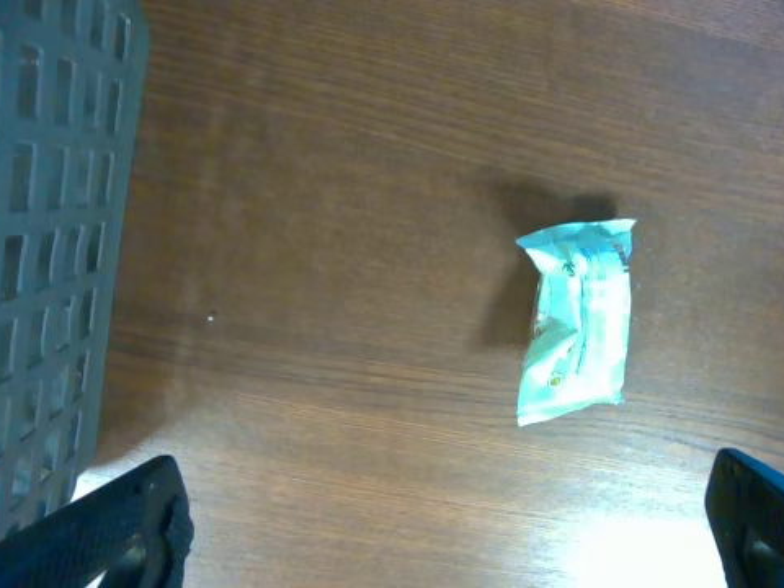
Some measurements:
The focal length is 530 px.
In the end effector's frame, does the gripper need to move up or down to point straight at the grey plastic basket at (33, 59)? Up
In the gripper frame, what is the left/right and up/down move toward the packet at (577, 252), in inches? Right 2.8 in; down 1.5 in
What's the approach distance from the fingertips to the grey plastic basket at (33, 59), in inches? 6.3 in
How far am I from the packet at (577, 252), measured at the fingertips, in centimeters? 22.2 cm
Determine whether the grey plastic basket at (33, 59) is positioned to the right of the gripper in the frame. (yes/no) No
